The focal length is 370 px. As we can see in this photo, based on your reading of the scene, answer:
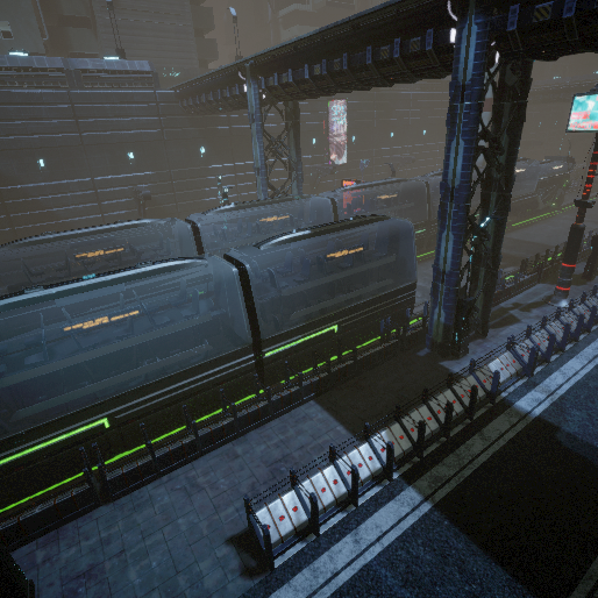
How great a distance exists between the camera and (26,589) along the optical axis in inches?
303

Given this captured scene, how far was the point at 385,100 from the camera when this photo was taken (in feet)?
140

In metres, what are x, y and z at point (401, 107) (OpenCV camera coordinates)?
(12.35, -22.92, 44.11)

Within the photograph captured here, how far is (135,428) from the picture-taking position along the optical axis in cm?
1125

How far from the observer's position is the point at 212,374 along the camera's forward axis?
12057 mm

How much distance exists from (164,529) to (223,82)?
23551 millimetres

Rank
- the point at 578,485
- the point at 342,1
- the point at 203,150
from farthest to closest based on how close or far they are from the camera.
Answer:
the point at 342,1
the point at 203,150
the point at 578,485

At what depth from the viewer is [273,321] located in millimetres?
13998

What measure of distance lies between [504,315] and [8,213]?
32.9 metres

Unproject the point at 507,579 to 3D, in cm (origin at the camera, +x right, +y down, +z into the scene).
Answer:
(427, 573, 757)

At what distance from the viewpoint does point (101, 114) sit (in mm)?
28147

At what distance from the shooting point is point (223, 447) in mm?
11277

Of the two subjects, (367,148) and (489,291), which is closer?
(489,291)

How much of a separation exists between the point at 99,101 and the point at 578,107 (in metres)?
30.1

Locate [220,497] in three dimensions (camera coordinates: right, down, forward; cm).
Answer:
(-203, 514, 975)

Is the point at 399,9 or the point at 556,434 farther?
the point at 399,9

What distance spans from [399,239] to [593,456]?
1022cm

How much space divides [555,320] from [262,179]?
16.9 metres

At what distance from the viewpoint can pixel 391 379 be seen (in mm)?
13684

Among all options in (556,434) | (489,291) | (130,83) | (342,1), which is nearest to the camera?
(556,434)

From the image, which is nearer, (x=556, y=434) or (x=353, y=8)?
(x=556, y=434)

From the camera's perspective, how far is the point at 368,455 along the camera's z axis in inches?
391

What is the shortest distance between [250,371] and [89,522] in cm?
588
